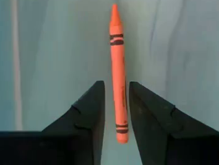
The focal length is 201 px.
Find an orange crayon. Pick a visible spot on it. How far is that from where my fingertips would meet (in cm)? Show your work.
Where the fingertips would meet: at (118, 90), depth ~ 11.0 cm
Orange crayon: at (116, 68), depth ~ 12.6 cm
Ahead = object depth - fingertip depth = 12.6 - 11.0 = 1.6 cm
Right of the fingertips ~ 0.1 cm
Down from the fingertips ~ -1.1 cm
Distance = sqrt(ahead**2 + right**2 + down**2) = sqrt(1.6**2 + 0.1**2 + (-1.1)**2) = 1.9 cm
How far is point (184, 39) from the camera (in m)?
0.127
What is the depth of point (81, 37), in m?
0.130
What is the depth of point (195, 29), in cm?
12.6
